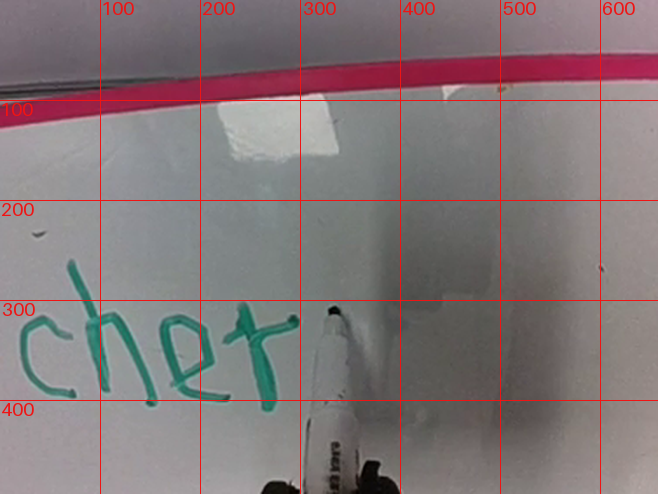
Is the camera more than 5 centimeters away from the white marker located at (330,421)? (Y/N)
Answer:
Y
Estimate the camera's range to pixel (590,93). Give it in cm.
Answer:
approx. 12 centimeters
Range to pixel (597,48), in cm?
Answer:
approx. 49 centimeters
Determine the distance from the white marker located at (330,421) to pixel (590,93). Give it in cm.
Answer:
approx. 9 centimeters
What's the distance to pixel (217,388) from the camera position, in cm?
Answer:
approx. 16 centimeters
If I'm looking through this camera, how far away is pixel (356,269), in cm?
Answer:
approx. 14 centimeters
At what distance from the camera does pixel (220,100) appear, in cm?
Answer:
approx. 13 centimeters
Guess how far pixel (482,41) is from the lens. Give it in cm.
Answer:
approx. 51 centimeters
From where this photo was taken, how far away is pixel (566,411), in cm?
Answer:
approx. 15 centimeters
